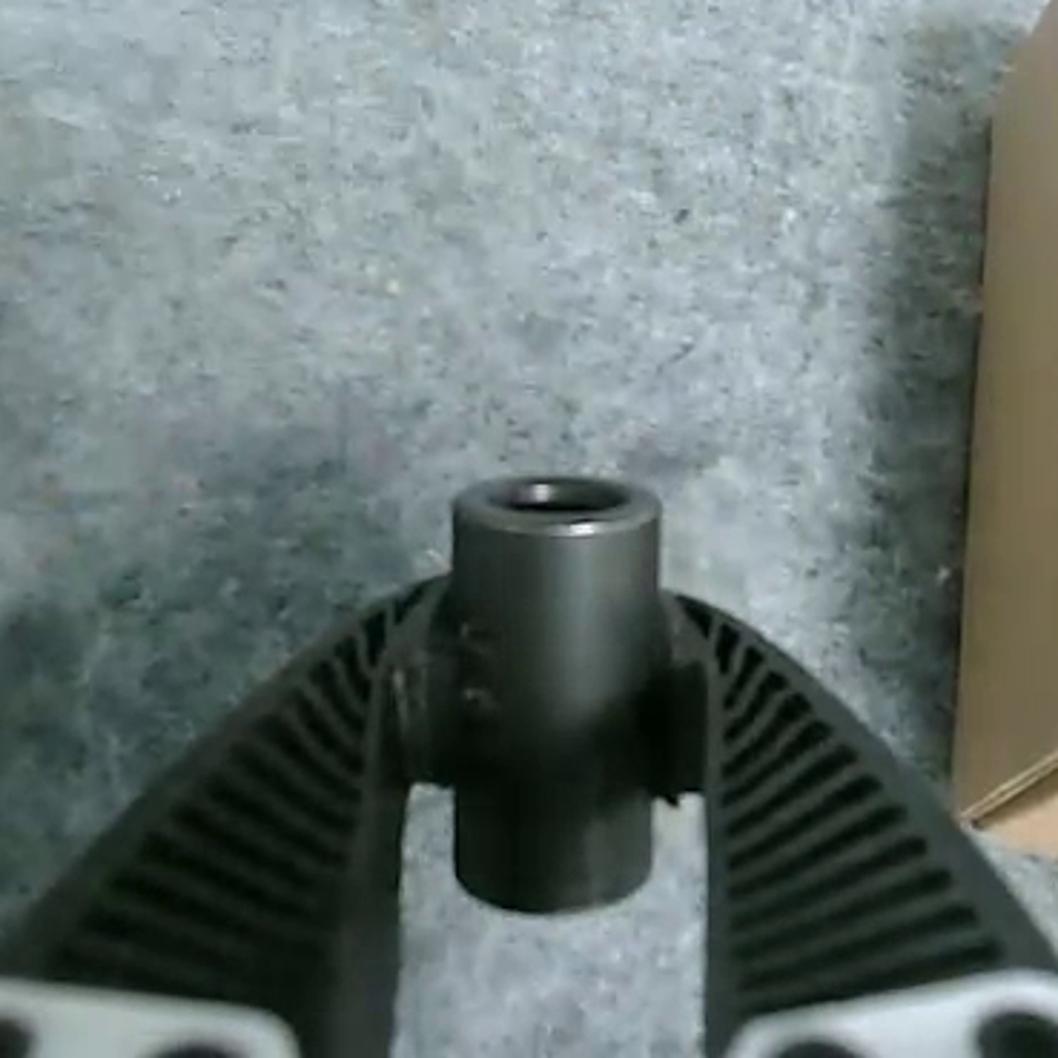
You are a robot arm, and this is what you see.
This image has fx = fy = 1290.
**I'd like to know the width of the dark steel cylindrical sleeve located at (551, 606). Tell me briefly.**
The width across the dark steel cylindrical sleeve located at (551, 606) works out to 0.016m.

